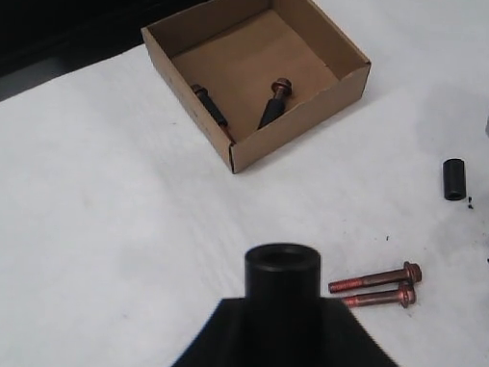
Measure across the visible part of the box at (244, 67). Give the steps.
Real span ≈ 15.0 cm
Opposite edges: (183, 105), (326, 17)
Apparent span = √((326 - 183)² + (105 - 17)²) = 168 px
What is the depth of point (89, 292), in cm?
37.0
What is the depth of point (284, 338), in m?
0.104
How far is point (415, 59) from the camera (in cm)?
46.7
